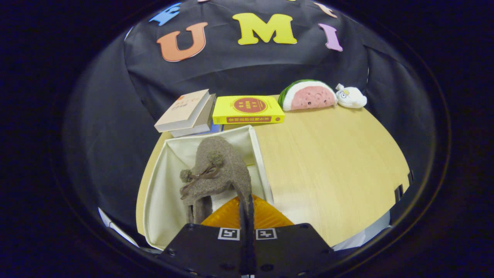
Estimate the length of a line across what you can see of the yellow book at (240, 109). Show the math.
Physical span ≈ 26.5 cm
Endpoints: (213, 110), (281, 108)
Span in the image = √((281 - 213)² + (110 - 108)²) = 68 px
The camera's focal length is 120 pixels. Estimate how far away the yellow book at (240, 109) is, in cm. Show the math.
Depth = focal length × physical span / span in the image = 120 × 26.5 / 68 = 46.8 cm
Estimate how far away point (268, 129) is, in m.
0.449
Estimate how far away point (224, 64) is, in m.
0.583
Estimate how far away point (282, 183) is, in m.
0.290
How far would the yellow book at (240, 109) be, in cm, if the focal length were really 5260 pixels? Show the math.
Depth = focal length × physical span / span in the image = 5260 × 26.5 / 68 = 2049.9 cm
